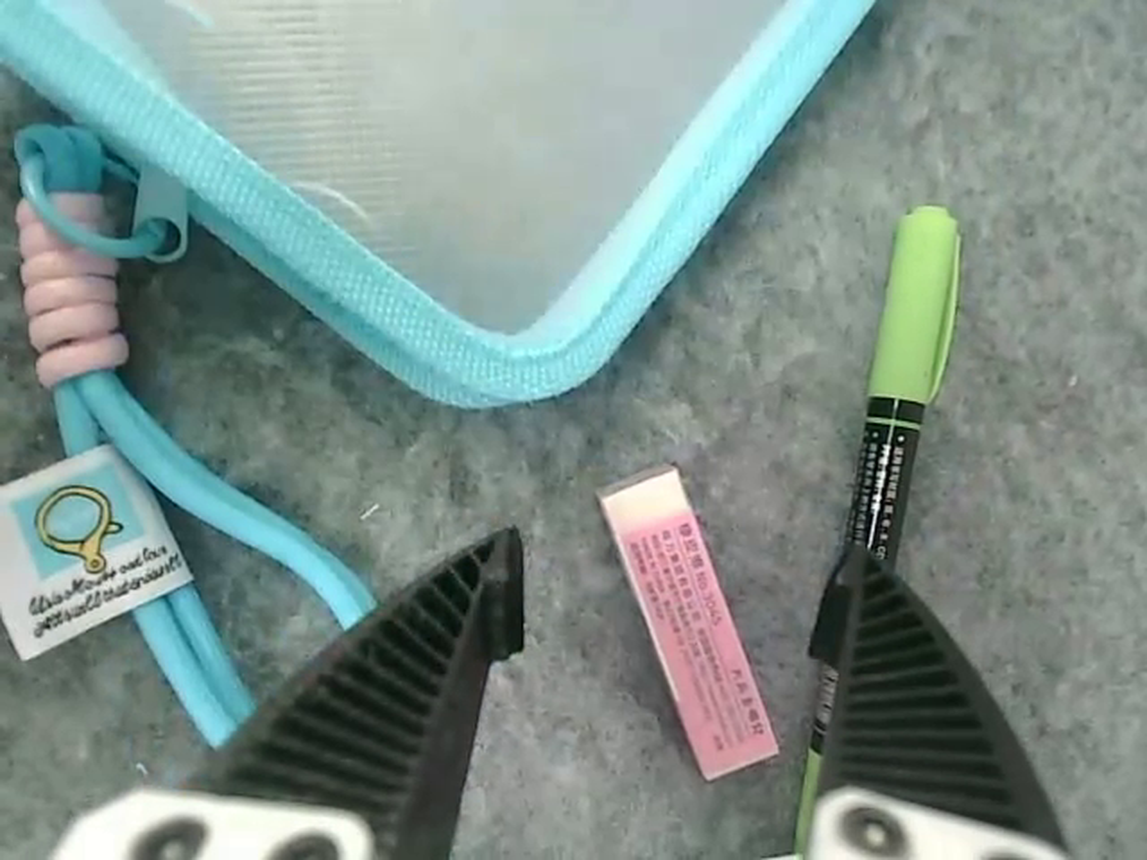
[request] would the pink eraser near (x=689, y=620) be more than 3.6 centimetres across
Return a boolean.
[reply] False
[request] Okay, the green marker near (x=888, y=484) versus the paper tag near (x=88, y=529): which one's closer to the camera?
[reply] paper tag
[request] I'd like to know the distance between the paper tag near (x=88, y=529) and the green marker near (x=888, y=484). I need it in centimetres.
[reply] 15.7
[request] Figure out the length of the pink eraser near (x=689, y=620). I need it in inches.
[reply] 2.4
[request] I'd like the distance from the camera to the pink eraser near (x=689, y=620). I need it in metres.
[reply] 0.159
